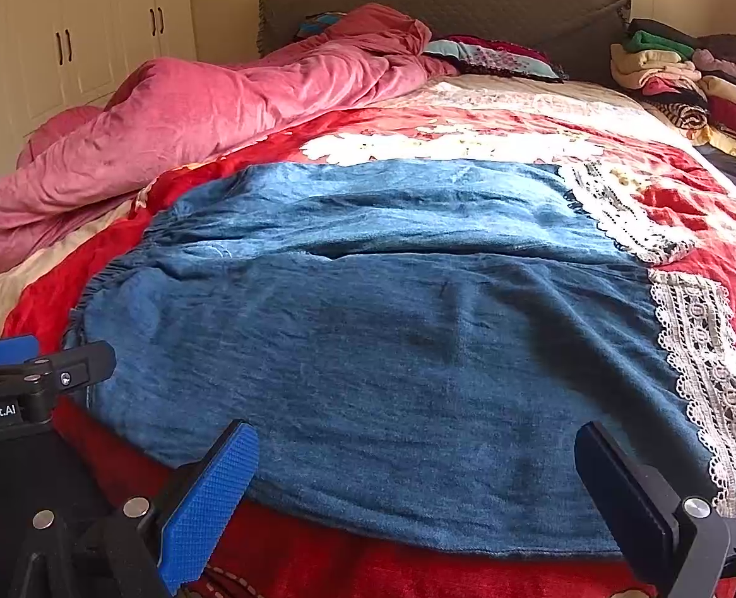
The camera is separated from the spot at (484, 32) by 159.1 centimetres.
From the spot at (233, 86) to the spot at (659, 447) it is 73.7 centimetres.
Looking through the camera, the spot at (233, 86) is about 58.4 centimetres away.
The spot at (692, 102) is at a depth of 100.5 centimetres.
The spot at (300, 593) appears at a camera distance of 14.0 centimetres.
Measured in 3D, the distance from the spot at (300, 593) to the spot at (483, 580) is 8.4 centimetres.
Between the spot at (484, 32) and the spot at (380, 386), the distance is 207.6 centimetres.
